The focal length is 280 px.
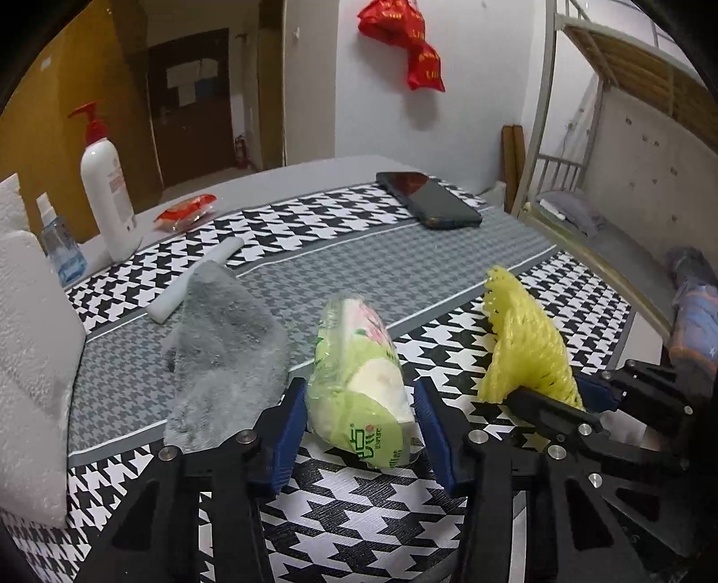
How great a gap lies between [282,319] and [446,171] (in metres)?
1.786

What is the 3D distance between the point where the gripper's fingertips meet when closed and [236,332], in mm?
71

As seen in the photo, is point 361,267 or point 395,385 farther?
point 361,267

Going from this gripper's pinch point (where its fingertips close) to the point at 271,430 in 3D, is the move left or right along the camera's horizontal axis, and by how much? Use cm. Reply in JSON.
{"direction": "left", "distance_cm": 2.9}

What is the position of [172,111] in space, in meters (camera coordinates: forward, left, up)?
(2.084, 2.302, 2.444)

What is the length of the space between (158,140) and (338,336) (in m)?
3.906

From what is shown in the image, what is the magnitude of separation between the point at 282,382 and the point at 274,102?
276.4 centimetres

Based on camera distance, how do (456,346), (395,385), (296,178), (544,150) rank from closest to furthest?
(395,385), (456,346), (296,178), (544,150)

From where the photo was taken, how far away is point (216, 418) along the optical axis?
0.381 ft

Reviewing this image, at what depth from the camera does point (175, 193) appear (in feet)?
8.246

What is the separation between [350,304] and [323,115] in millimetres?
1381

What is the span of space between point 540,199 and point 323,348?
58.19 inches

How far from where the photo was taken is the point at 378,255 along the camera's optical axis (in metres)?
0.234

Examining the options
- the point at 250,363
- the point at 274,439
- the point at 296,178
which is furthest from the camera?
the point at 296,178

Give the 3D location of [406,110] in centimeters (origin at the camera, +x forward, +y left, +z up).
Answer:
(115.9, -24.2, 106.4)

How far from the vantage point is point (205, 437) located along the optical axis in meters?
0.105

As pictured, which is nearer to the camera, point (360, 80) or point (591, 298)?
point (591, 298)

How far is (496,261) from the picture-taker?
0.239m

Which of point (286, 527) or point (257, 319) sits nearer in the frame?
point (286, 527)

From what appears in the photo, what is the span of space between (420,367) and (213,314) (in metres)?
0.120

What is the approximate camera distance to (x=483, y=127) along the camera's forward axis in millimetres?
1451

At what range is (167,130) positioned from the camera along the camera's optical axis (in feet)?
7.263

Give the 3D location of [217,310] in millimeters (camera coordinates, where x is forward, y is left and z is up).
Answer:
(135, 77, 1)

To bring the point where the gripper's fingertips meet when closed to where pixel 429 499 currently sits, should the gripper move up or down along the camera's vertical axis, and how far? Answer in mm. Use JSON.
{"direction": "down", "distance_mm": 50}

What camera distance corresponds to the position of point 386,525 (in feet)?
0.308

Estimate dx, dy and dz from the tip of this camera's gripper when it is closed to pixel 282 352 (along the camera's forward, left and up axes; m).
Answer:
(0.014, 0.042, 0.013)

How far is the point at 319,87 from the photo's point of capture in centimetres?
103.1
